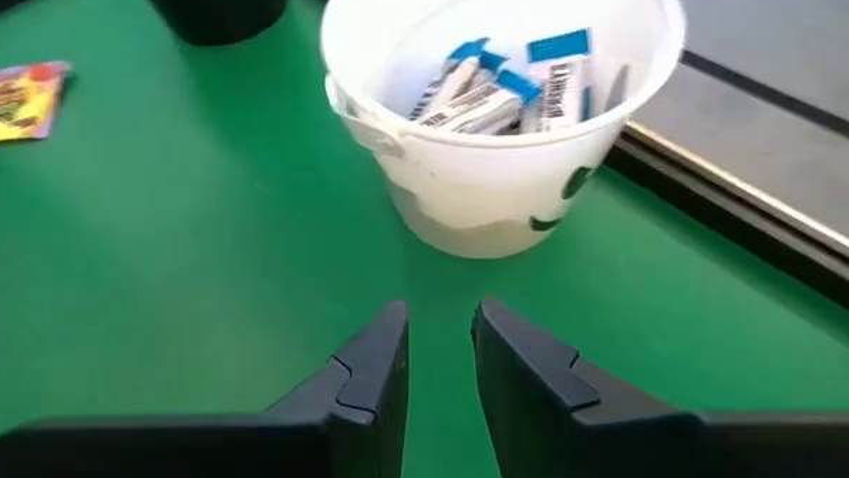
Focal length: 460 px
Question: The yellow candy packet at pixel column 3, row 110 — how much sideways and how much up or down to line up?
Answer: Correction is 12.7 inches left and 1.0 inches up.

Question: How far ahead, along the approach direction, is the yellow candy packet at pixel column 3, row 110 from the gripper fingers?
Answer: It's 10.7 inches.

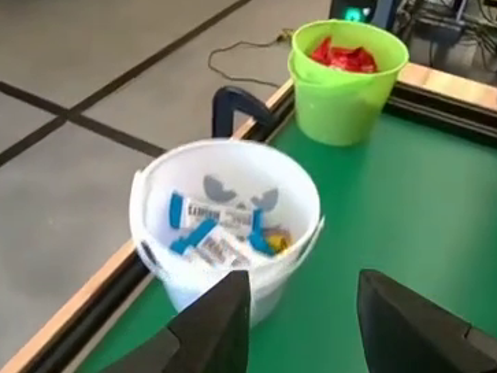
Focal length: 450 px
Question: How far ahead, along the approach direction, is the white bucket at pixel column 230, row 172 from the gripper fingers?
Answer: It's 12.2 inches.

